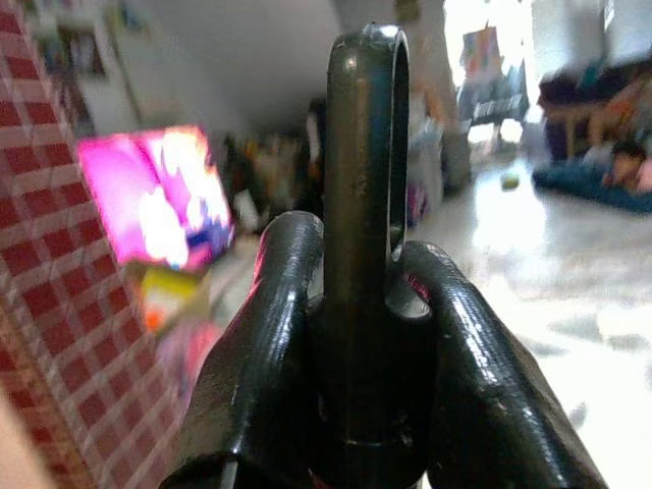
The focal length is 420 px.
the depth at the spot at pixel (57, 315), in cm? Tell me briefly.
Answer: The depth of the spot at pixel (57, 315) is 46.6 centimetres.
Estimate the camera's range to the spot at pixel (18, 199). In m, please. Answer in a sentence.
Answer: The spot at pixel (18, 199) appears at a camera distance of 0.444 metres.
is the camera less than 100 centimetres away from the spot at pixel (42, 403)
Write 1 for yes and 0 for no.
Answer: 1
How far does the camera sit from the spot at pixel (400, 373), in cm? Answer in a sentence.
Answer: Seen from the camera, the spot at pixel (400, 373) lies at a depth of 6.2 centimetres.
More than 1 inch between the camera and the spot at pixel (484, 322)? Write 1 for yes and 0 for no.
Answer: 1
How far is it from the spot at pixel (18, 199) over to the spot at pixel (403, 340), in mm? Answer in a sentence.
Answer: The vector from the spot at pixel (18, 199) to the spot at pixel (403, 340) has a length of 518 millimetres.
